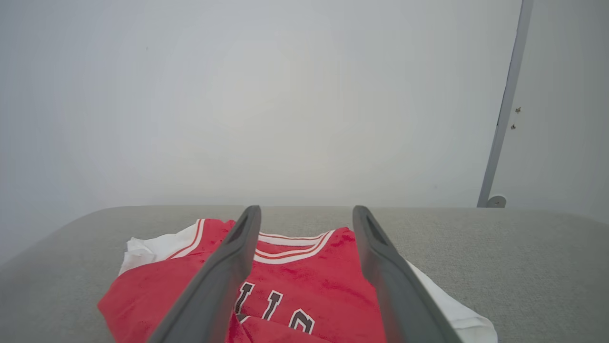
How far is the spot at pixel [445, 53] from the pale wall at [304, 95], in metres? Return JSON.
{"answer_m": 0.283}
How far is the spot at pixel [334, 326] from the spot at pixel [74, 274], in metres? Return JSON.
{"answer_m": 0.418}
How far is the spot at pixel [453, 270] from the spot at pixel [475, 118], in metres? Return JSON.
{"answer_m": 0.354}
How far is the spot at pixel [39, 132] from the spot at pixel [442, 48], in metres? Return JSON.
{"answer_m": 1.071}
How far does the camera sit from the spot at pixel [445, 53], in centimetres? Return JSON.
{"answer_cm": 44.3}
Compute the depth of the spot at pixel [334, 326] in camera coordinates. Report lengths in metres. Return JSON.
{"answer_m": 0.213}
